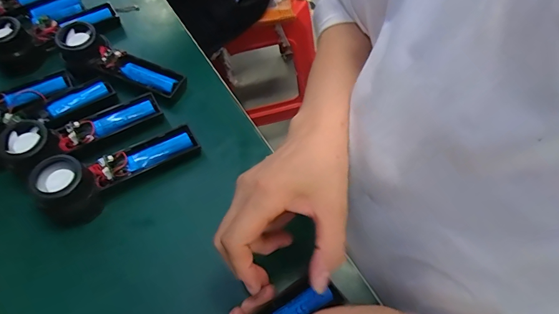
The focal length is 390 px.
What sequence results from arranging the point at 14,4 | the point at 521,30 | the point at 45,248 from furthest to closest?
the point at 14,4
the point at 45,248
the point at 521,30

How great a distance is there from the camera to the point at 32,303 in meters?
0.355

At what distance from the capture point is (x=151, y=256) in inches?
14.81

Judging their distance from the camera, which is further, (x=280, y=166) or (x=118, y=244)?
(x=118, y=244)

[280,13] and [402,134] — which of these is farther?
[280,13]

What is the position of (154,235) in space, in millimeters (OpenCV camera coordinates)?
(-124, 78, 383)

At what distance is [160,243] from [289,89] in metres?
1.054

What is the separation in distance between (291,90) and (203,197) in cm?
100.7

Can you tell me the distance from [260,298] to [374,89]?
0.178m

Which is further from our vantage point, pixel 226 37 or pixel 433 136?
pixel 226 37

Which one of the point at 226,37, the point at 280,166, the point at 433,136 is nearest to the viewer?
the point at 433,136

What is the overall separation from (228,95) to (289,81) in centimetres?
95.5

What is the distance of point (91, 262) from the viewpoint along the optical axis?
0.371 m

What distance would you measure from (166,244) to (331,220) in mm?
187

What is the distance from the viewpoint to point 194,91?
473 millimetres

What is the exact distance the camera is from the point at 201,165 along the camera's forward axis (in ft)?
1.371

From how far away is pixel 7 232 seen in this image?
0.387 m

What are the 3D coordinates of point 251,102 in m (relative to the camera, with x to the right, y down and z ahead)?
(-0.100, -0.191, 1.355)

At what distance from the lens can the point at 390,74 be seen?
0.906 ft

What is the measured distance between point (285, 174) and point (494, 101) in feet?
0.456

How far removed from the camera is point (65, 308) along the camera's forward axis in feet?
1.158

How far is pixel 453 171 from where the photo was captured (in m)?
0.237

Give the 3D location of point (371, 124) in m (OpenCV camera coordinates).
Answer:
(0.069, -0.024, 0.291)
